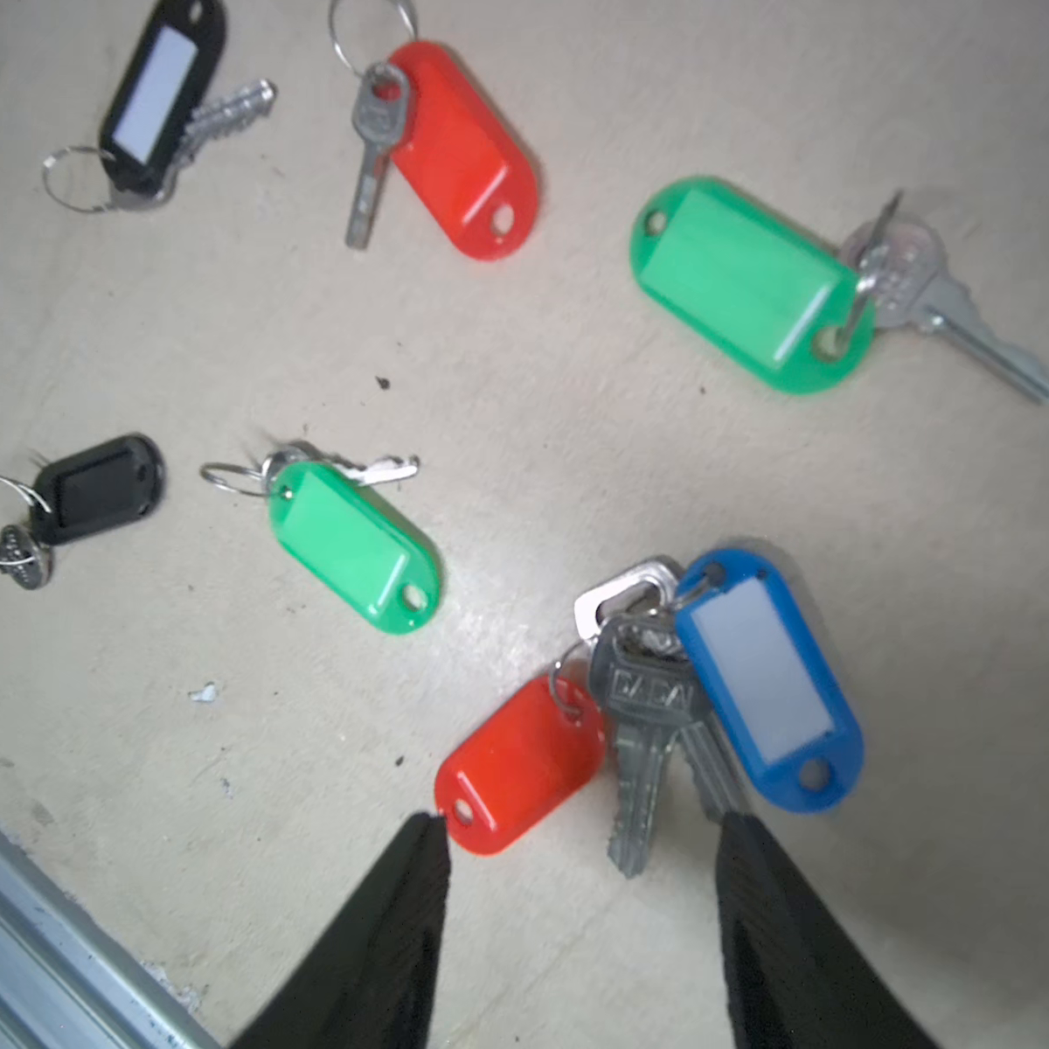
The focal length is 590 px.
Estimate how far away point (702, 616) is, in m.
0.112
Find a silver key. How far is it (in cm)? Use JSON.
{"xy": [384, 93], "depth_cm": 12.9}
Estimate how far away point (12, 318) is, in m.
0.171
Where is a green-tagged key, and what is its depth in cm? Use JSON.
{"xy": [774, 300], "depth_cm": 10.6}
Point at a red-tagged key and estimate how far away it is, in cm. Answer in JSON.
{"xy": [460, 158], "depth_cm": 12.4}
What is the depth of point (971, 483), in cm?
10.3
